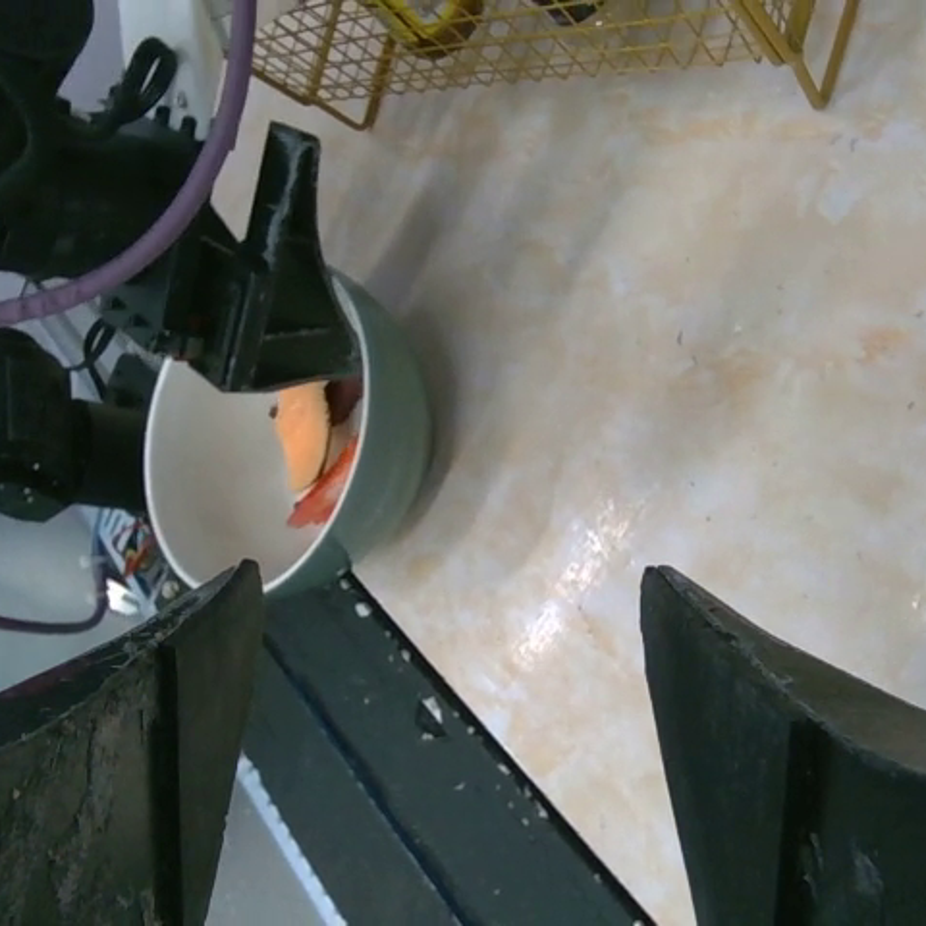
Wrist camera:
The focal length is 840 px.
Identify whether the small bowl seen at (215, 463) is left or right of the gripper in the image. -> Left
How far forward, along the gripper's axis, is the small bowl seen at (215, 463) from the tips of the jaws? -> 19.9 cm
